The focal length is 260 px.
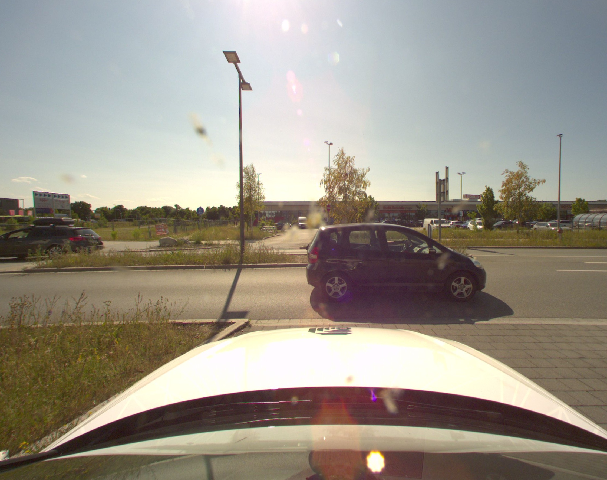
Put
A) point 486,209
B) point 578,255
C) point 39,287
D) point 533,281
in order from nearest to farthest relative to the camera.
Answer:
point 533,281, point 39,287, point 578,255, point 486,209

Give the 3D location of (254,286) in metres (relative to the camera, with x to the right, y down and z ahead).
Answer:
(-1.14, 1.10, 6.50)

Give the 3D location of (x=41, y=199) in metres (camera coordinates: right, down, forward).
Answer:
(-15.11, -2.34, 16.60)

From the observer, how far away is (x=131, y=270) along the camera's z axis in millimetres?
9025

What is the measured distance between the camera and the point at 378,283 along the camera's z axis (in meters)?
5.09

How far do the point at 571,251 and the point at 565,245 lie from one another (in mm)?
2428

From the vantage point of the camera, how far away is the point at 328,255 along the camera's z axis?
5.16m

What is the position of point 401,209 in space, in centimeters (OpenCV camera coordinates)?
(2679, -814, 6850)

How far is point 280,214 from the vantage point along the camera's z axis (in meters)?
68.7

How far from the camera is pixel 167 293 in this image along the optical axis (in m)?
6.35

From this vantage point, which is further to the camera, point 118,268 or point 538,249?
point 538,249

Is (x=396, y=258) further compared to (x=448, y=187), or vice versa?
(x=448, y=187)

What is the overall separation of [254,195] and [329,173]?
7.20m

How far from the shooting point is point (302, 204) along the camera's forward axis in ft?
210

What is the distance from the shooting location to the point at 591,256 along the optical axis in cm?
1003

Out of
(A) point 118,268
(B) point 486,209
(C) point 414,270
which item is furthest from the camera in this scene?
(B) point 486,209

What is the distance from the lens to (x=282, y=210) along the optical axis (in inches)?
2700

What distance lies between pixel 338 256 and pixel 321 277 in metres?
0.55

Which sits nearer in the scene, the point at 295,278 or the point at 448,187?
the point at 295,278

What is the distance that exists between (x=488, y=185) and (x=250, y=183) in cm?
2463

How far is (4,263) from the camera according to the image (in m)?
11.9

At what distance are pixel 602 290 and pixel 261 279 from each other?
26.2 feet

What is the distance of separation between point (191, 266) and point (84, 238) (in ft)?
24.6
